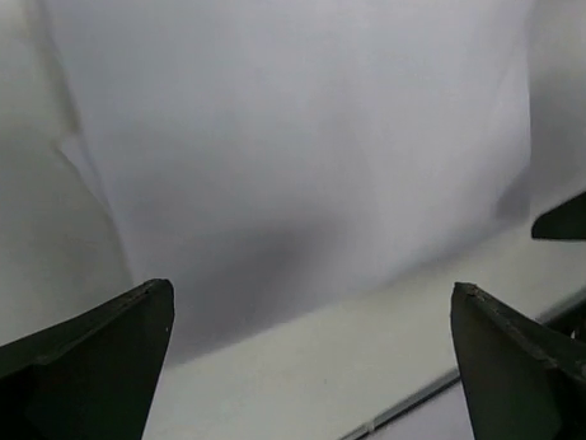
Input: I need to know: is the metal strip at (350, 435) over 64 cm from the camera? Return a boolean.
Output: false
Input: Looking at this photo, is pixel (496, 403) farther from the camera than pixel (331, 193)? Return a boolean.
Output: false
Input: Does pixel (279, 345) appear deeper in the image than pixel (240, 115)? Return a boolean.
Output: true
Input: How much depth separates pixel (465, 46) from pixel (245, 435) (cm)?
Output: about 5.0 cm
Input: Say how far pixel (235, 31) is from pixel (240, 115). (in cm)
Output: about 3.4 cm
